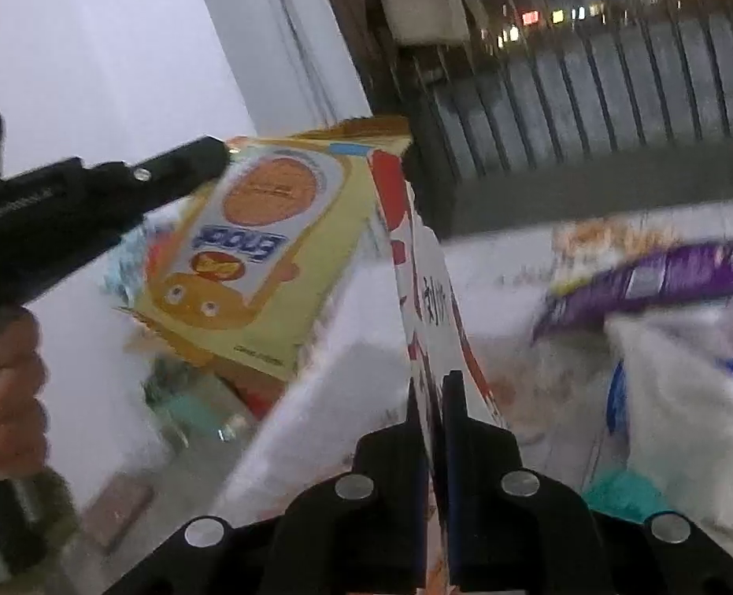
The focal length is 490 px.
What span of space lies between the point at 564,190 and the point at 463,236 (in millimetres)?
518

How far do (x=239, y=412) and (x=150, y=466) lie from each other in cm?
44.2

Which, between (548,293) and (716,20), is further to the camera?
(716,20)

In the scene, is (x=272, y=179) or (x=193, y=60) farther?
(x=193, y=60)

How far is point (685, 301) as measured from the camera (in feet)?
0.840

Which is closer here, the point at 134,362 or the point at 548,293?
the point at 548,293

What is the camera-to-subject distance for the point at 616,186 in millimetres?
1800

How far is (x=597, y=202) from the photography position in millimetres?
1746

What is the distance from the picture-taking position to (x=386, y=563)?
0.226ft

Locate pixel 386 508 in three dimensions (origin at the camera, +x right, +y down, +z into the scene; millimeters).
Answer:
(3, 37, 80)

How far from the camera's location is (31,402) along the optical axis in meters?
0.179

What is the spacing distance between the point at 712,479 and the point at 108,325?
1612 mm

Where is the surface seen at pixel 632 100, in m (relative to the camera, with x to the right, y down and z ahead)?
(1.267, -0.956, 1.944)

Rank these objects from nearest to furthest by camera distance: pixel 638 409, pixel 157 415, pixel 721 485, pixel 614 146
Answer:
pixel 721 485, pixel 638 409, pixel 157 415, pixel 614 146

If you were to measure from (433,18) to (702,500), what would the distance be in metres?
1.882

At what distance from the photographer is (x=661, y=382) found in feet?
0.675

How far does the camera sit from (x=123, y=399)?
1467 mm

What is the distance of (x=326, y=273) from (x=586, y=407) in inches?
10.13

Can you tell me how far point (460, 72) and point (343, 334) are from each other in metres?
2.164

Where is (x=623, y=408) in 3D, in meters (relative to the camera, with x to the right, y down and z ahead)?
(0.147, 0.067, 0.247)

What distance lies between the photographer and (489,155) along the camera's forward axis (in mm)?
2502

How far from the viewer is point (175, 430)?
1.423 metres

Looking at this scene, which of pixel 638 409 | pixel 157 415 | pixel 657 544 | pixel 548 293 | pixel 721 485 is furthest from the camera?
pixel 157 415
